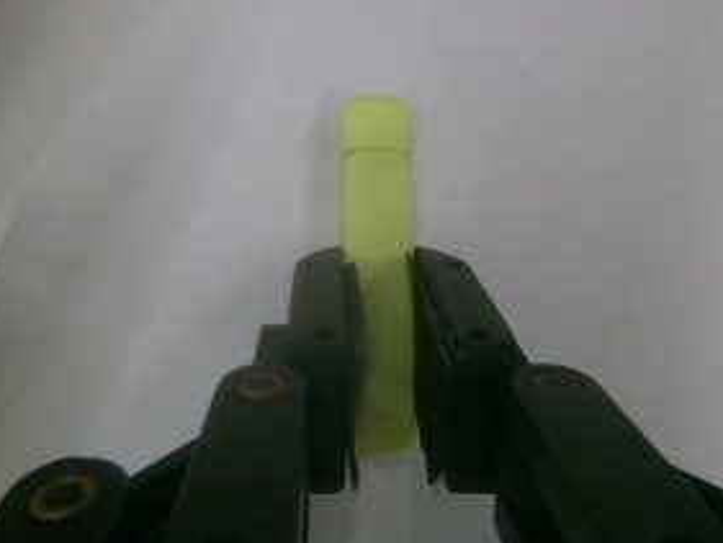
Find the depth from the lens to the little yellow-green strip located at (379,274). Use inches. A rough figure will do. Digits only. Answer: 4
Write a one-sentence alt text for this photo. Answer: A dark robotic gripper closes its two jaws around a slim yellow-green object lying on a pale surface.
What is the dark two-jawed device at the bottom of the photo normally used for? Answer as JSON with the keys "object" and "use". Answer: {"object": "gripper", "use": "grasping and holding objects"}
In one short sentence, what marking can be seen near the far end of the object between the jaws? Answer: A thin line or seam runs across it near its far end.
